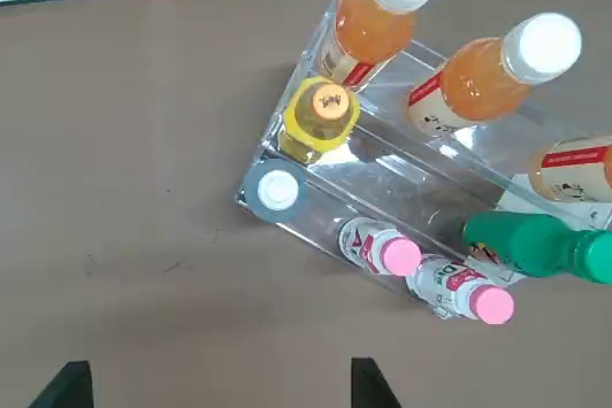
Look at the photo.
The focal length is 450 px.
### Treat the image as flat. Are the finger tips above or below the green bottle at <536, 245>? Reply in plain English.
The finger tips appear below the green bottle at <536, 245> in the image.

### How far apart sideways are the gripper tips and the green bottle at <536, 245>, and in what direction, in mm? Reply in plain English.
The sideways correction needed to align the end effector with the green bottle at <536, 245> is 282mm to the right.

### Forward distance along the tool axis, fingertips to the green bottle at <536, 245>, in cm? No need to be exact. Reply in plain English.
Along the gripper's pointing direction, the green bottle at <536, 245> lies ahead of the fingertips by 27cm.

